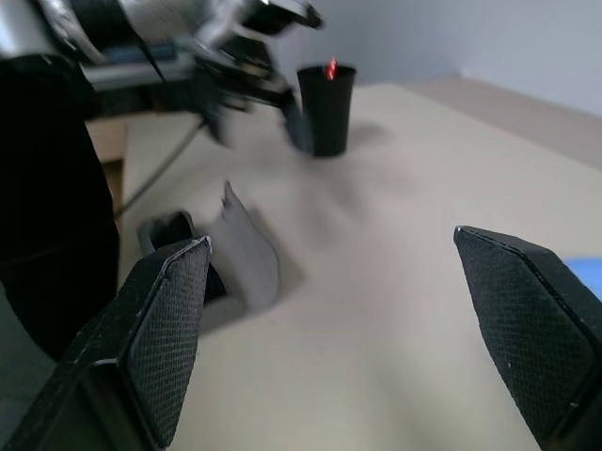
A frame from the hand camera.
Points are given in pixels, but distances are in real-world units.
Q: how far apart the spot at <321, 192> and the spot at <237, 287>
A: 18.2 centimetres
Q: By what amount is the spot at <293, 19> deeper than the spot at <490, 339>?
A: 25.2 centimetres
Q: between the spot at <321, 192> and the spot at <59, 50> which is further from camera
A: The spot at <321, 192>
Q: What's the distance from my viewpoint to the spot at <185, 25>?
A: 30.9 centimetres
Q: Let me check the distance from the spot at <293, 19> to the spot at <490, 339>.
A: 33.3 centimetres
Q: which one is more distant the spot at <237, 287> or the spot at <486, 233>
A: The spot at <237, 287>
Q: How far apart, point to point, are the spot at <486, 233> and the spot at <59, 50>?
A: 36.6 centimetres
